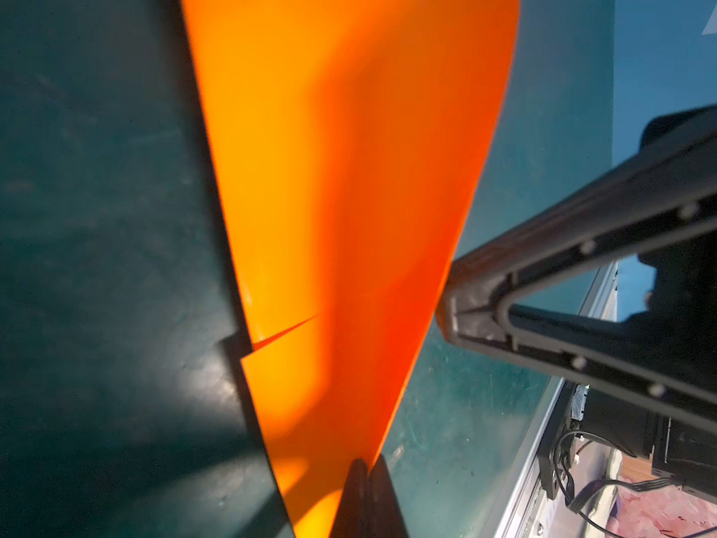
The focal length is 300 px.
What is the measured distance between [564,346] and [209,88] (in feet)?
0.304

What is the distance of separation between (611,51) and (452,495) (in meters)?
0.472

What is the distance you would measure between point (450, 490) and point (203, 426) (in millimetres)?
142

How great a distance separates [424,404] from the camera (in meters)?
0.134

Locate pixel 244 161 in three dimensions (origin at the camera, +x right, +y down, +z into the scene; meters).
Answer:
(-0.025, -0.021, 0.067)

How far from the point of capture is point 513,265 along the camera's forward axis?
65 millimetres

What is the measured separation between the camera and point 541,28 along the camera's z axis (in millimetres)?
201

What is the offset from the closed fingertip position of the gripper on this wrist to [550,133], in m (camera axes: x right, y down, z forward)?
(0.142, -0.150, 0.136)

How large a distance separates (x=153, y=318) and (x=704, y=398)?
121mm

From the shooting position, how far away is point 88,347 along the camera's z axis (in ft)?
0.191

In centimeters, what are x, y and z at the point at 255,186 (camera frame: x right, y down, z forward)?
(-2.3, -1.7, 6.9)

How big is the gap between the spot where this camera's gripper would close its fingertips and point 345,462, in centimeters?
1.0

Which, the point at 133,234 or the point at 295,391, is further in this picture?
the point at 295,391

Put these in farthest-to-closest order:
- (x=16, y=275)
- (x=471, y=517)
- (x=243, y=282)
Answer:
(x=471, y=517), (x=243, y=282), (x=16, y=275)

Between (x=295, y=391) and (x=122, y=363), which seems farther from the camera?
(x=295, y=391)

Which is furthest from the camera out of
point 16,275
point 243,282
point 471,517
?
point 471,517

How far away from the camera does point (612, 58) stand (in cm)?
36.4

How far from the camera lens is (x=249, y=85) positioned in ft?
0.211

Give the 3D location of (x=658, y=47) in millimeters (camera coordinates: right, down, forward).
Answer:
(342, -235, 346)

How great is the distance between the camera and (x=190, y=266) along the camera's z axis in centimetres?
6.9

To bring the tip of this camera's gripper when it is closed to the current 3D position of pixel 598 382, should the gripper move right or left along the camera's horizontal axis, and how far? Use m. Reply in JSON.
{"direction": "right", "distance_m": 0.056}

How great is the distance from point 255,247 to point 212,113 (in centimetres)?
2.7

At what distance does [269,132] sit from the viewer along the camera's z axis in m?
0.067

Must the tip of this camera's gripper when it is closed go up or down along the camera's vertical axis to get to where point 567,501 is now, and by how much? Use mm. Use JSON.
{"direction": "down", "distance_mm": 183}

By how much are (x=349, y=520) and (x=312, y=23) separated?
0.325 ft

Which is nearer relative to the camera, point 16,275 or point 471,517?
point 16,275

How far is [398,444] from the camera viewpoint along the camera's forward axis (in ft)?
0.404
